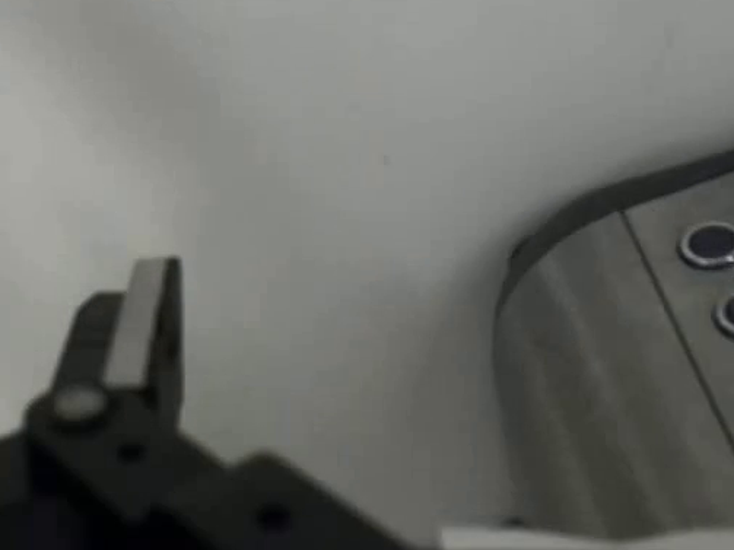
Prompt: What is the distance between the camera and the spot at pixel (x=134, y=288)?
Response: Maybe 14.5 cm.

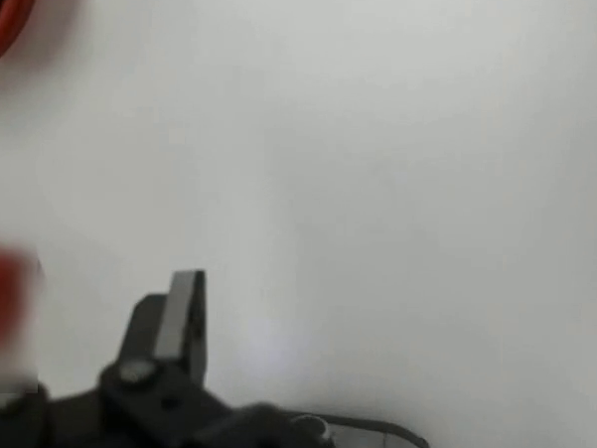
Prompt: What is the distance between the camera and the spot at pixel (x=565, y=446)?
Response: Maybe 41.5 cm.

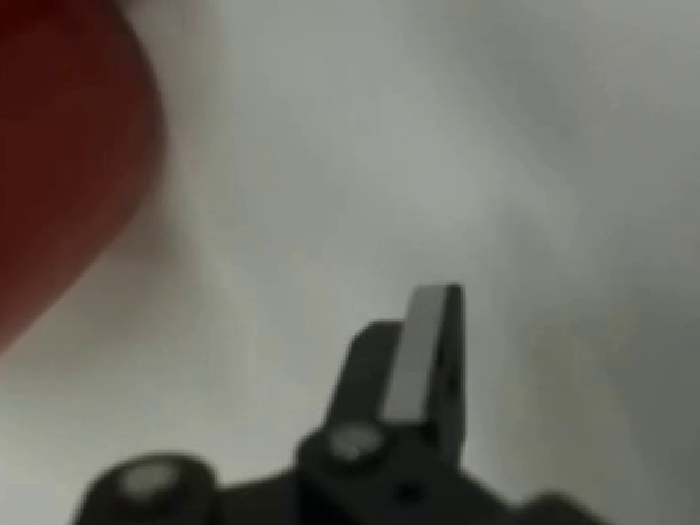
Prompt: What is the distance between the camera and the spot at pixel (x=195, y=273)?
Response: Maybe 25.1 cm.

